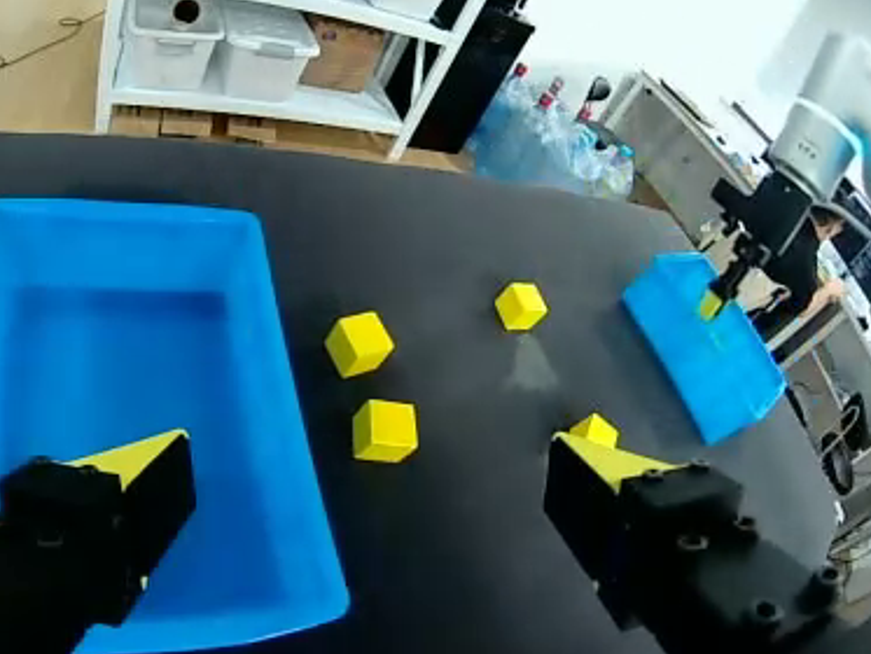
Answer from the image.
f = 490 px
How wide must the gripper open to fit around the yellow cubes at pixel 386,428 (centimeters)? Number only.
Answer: 3.8
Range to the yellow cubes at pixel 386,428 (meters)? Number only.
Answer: 0.281
